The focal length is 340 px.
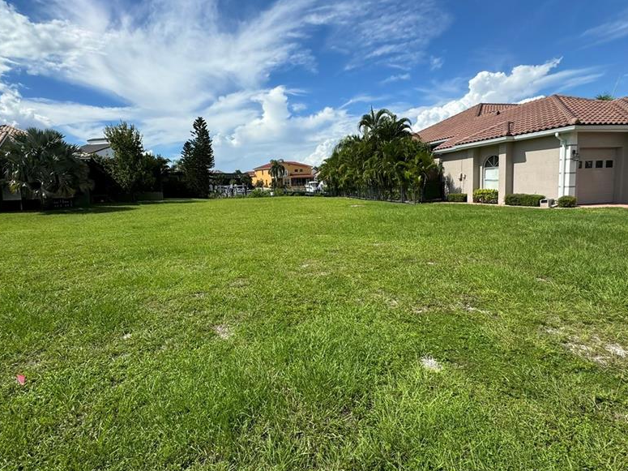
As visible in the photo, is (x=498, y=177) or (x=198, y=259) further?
(x=498, y=177)

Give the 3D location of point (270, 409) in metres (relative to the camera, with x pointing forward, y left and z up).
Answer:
(2.40, 0.30, -1.18)

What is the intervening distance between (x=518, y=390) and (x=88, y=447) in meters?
2.84

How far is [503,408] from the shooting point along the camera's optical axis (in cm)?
238

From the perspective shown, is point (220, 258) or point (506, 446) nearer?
point (506, 446)

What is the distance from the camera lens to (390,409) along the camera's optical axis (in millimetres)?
2399

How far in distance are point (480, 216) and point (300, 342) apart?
10190 millimetres

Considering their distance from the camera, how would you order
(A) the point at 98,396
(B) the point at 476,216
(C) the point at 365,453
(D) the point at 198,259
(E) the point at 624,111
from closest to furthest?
(C) the point at 365,453, (A) the point at 98,396, (D) the point at 198,259, (B) the point at 476,216, (E) the point at 624,111

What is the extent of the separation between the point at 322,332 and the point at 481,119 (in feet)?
84.0

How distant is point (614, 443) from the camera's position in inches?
83.1

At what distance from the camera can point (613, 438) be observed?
7.02 ft

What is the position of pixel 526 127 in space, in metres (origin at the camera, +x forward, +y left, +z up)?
(17.34, -10.50, 5.39)

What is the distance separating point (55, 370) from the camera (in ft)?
9.38

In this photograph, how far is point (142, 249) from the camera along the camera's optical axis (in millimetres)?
7784

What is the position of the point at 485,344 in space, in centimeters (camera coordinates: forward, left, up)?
(321, -153, -97)

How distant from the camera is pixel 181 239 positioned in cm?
902

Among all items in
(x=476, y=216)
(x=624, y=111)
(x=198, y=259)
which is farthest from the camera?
(x=624, y=111)

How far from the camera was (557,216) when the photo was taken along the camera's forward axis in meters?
11.2

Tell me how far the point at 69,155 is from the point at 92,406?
23.9 metres

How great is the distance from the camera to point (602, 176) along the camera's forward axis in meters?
16.3

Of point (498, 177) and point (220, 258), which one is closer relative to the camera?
point (220, 258)

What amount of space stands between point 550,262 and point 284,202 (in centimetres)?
2141

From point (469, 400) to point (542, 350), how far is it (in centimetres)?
112
